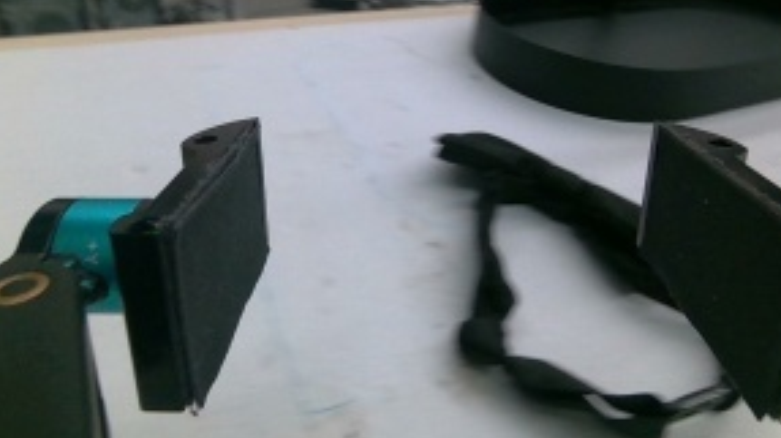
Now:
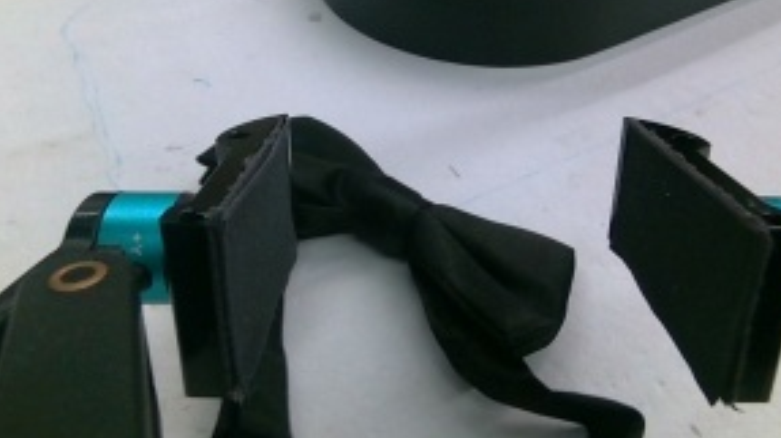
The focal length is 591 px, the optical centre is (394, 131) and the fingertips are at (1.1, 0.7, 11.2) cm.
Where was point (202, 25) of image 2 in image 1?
[395, 74]
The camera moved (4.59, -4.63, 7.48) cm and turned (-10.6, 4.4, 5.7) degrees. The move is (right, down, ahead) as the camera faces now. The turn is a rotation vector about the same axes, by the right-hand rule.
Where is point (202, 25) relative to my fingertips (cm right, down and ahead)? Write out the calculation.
In image 1: (395, 74)
Lens distortion: small
Corrected for the turn = (395, 74) rotated by (10.6, -4.4, -5.7) degrees = (337, -37)
Parallax in x = 337 - 202 = 135 px
Pixels from centre = 337 - 394 = -57 px
Depth = (focal length * move right - pixels from centre * move ahead) / parallax = (591 * 4.59 - (-57) * 7.48) / 135 = (2712.69 - (-426.36)) / 135 = 3139.05 / 135 = 23.3 cm
Right of the camera = (x - centre x) * depth / focal length = (202 - 394) * 23.3 / 591 = -7.6 cm
Down from the camera = (y - centre y) * depth / focal length = (25 - 131) * 23.3 / 591 = -4.2 cm
From the fingertips = (right, down, depth) - fingertips = (-7.6, -4.2, 23.3) - (1.1, 0.7, 11.2) = (-8.7, -4.9, 12.1) cm
If I closed now, would that point be between the fingertips? no
